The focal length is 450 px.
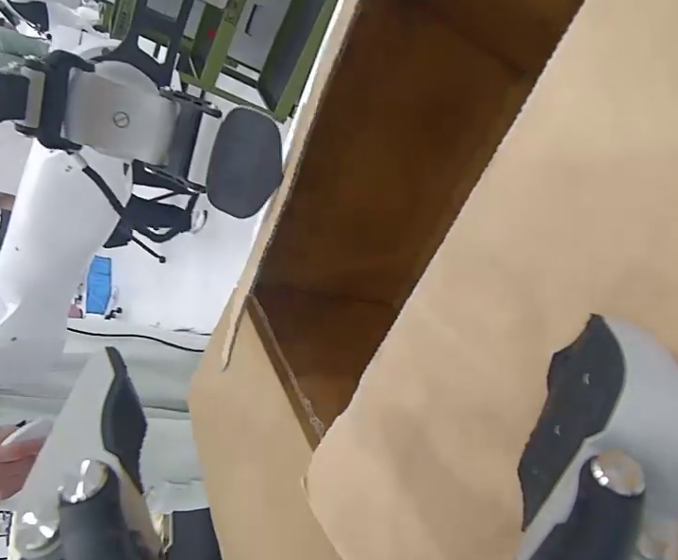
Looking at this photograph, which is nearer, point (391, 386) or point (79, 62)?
point (391, 386)

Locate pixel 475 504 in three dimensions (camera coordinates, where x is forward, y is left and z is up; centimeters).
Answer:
(13.6, -4.3, -7.3)

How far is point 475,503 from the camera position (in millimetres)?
136

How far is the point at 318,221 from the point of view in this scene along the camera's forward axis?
1.150ft

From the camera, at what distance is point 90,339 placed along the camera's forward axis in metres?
0.80

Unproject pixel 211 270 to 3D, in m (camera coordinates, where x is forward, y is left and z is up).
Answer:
(2.619, 0.746, 0.042)

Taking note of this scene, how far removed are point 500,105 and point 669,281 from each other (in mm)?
284

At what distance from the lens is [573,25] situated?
5.50 inches

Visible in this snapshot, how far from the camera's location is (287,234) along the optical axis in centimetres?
34.7

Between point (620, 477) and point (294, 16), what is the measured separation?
1.92m

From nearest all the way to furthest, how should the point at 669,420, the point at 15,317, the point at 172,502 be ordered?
the point at 669,420, the point at 15,317, the point at 172,502

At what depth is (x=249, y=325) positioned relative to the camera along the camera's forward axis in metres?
0.33

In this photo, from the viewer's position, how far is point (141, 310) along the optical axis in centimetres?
354.3

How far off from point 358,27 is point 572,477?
0.28 m

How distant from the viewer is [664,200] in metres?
0.11

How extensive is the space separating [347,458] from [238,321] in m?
0.19

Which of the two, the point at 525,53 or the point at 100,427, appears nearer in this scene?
the point at 100,427

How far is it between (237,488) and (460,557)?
19.4 centimetres

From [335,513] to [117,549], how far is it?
5.37 inches

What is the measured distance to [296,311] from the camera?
344 mm

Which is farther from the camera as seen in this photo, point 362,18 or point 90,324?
point 90,324

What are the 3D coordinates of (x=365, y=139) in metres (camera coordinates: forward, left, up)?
(0.327, -0.016, 0.097)

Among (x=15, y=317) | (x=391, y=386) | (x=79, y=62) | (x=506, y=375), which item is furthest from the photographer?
(x=15, y=317)
